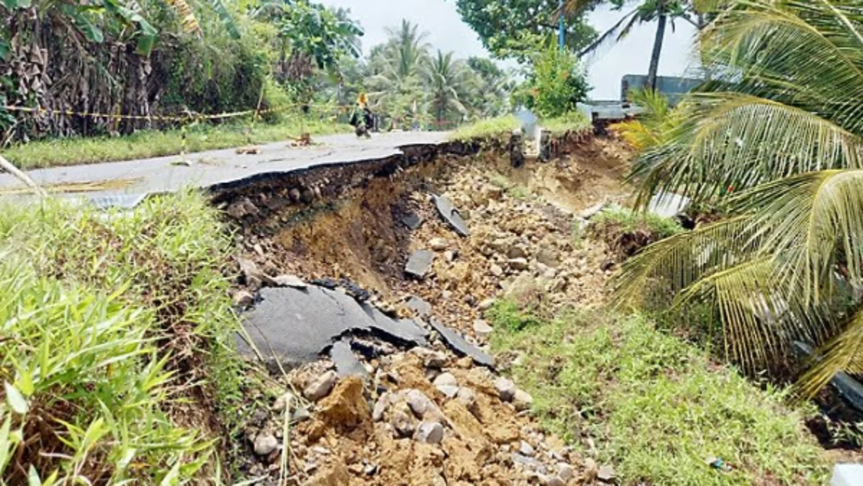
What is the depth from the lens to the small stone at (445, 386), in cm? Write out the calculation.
Edges: (436, 376), (457, 392)
Physical span across the line of sight: about 15.6 cm
Apparent span = sqrt((457 - 436)^2 + (392 - 376)^2) = 26 px
Focal length: about 580 px
Distance = focal length * physical span / apparent span = 580 * 15.6 / 26 = 348.0 cm
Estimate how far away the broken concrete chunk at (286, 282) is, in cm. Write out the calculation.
Edges: (271, 280), (308, 283)
Physical span across the line of sight: about 20.3 cm
Apparent span = sqrt((308 - 271)^2 + (283 - 280)^2) = 37 px
Distance = focal length * physical span / apparent span = 580 * 20.3 / 37 = 318.2 cm
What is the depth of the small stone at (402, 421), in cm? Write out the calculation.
Edges: (402, 409), (402, 437)
Physical span across the line of sight: about 12.6 cm
Apparent span = 437 - 409 = 28 px
Distance = focal length * physical span / apparent span = 580 * 12.6 / 28 = 261.0 cm
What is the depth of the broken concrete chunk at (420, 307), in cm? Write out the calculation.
Edges: (407, 299), (431, 313)
Physical span across the line of sight: about 23.3 cm
Apparent span = sqrt((431 - 407)^2 + (313 - 299)^2) = 28 px
Distance = focal length * physical span / apparent span = 580 * 23.3 / 28 = 482.6 cm
